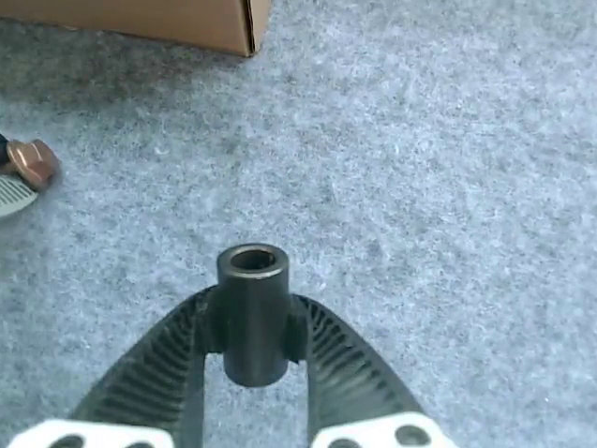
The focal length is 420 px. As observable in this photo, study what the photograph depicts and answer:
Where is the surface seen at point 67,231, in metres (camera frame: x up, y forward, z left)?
(-0.003, 0.169, 0.091)

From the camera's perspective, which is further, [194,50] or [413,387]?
[194,50]

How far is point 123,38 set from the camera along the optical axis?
188mm

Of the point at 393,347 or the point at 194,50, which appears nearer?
the point at 393,347

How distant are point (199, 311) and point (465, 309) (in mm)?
99

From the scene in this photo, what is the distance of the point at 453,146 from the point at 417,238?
4.2 centimetres

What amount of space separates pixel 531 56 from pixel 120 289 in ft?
0.64

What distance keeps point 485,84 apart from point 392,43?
0.04 meters

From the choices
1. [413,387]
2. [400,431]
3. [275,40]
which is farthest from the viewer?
[275,40]

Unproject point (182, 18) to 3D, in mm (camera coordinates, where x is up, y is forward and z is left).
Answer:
(78, 162, 44)

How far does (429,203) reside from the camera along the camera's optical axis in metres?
0.17

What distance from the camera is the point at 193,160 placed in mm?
175

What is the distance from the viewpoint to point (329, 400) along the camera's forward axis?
84 millimetres

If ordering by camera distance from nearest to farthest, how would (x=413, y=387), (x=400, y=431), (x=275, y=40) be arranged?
(x=400, y=431)
(x=413, y=387)
(x=275, y=40)

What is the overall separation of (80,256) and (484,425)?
0.527 feet

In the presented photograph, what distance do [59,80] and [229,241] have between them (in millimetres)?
106

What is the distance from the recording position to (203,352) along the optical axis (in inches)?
4.08

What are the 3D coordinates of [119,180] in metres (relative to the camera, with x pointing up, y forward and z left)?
(0.018, 0.174, 0.073)

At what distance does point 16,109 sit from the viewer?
18.4 centimetres

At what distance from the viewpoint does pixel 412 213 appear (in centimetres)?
16.6

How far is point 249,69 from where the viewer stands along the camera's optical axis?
0.606ft

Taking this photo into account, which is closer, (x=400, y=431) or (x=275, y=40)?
(x=400, y=431)

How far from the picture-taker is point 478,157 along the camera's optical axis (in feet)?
0.56
